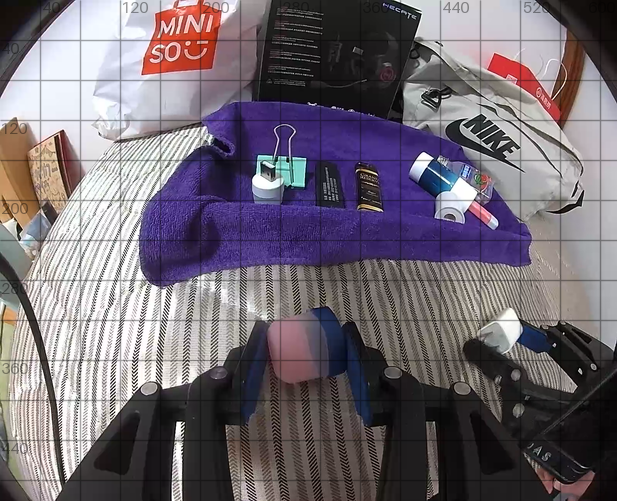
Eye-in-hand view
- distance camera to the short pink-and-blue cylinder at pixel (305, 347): 10.5 cm.
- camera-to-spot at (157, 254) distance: 11.0 cm.
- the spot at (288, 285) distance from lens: 14.4 cm.
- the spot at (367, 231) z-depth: 14.0 cm.
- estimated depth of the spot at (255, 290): 13.9 cm.
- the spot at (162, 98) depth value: 18.9 cm.
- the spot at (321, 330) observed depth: 10.8 cm.
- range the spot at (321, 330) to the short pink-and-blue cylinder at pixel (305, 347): 1.1 cm.
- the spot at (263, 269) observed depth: 14.9 cm.
